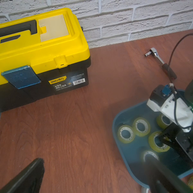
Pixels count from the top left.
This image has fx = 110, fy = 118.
Left/right offset of the toolbox at (10, 50) with respect to the end effector, in m? Format: JSON Use signs: + is right. -> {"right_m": -0.195}
How much further along its pointing direction must the tool tip go to reach the level of the toolbox at (10, 50), in m? Format: JSON -> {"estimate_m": 0.206}
